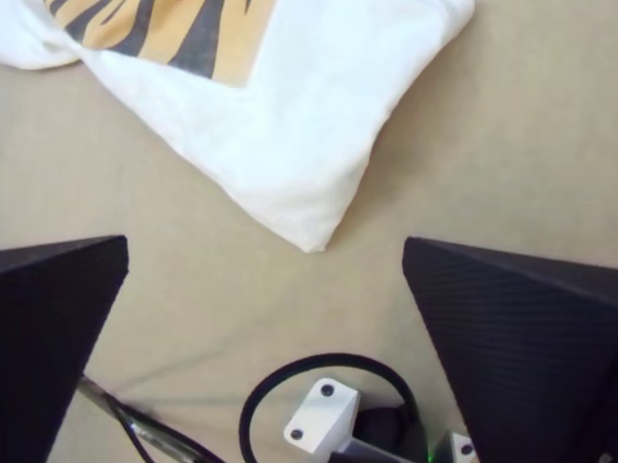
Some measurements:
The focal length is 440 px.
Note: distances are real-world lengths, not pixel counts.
straight-line distance point (361, 284) to point (529, 30): 7.0 in
farther from camera (point (529, 30) vs point (329, 388)): point (329, 388)
point (170, 141) observed depth: 9.3 in
point (76, 38) depth from viewpoint: 9.0 in
distance camera to point (590, 97): 8.5 in
camera range to point (361, 284): 9.9 in
point (404, 373) distance to camera: 10.0 in
